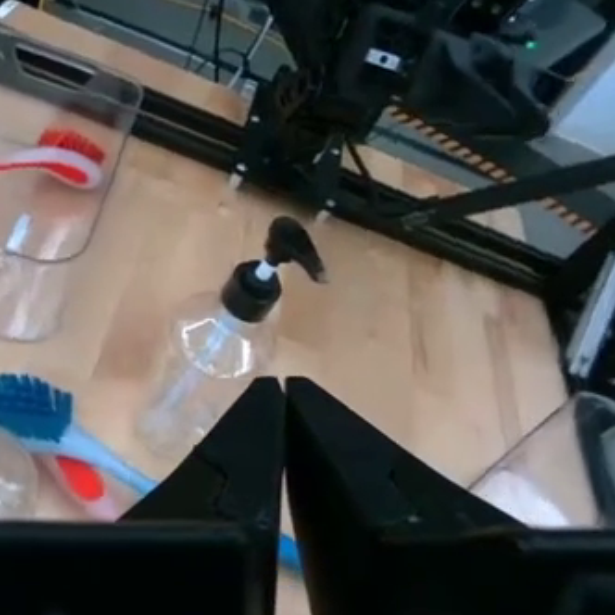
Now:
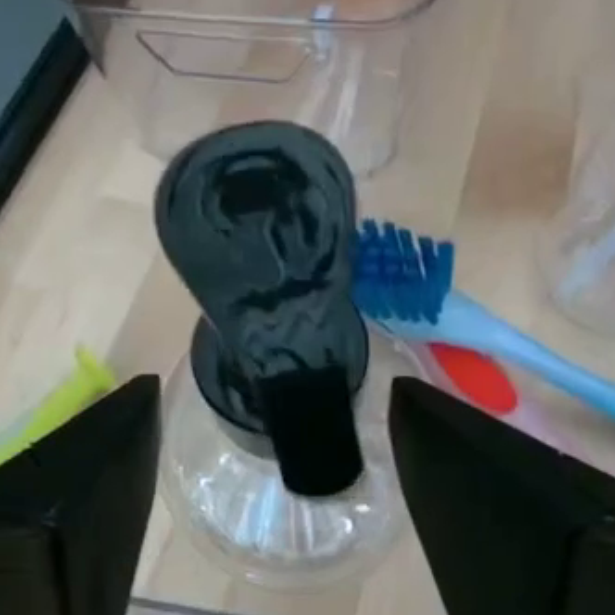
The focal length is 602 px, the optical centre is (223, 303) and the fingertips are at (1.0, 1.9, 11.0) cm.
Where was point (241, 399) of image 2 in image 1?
out of view
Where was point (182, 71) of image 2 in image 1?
out of view
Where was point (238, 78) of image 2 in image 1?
out of view
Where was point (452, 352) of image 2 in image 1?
[68, 462]
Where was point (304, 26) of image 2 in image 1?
out of view
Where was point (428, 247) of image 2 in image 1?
[59, 395]
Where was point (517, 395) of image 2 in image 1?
[104, 491]
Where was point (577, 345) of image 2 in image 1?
[151, 464]
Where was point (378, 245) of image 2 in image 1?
[28, 390]
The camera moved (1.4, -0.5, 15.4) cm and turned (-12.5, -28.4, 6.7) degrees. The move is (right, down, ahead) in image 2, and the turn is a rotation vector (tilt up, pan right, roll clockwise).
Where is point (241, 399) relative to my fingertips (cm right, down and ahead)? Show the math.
Same point in image 1: out of view, so can't triangulate
Depth by eye ~ 9.6 cm
Right of the camera = (x - centre x) * depth / focal length = (241 - 223) * 9.6 / 602 = 0.3 cm
Down from the camera = (y - centre y) * depth / focal length = (399 - 303) * 9.6 / 602 = 1.5 cm
Offset = (right, down, depth) - fingertips = (0.3, 1.5, 9.6) - (1.0, 1.9, 11.0) = (-0.7, -0.4, -1.4) cm
Between the fingers? yes
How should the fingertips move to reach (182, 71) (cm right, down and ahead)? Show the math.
Same point in image 1: out of view, so can't triangulate
Depth by eye ~ 27.4 cm
Right of the camera = (x - centre x) * depth / focal length = (182 - 223) * 27.4 / 602 = -1.9 cm
Down from the camera = (y - centre y) * depth / focal length = (71 - 303) * 27.4 / 602 = -10.6 cm
Offset = (right, down, depth) - fingertips = (-1.9, -10.6, 27.4) - (1.0, 1.9, 11.0) = (-2.9, -12.5, 16.4) cm
Between the fingers? no
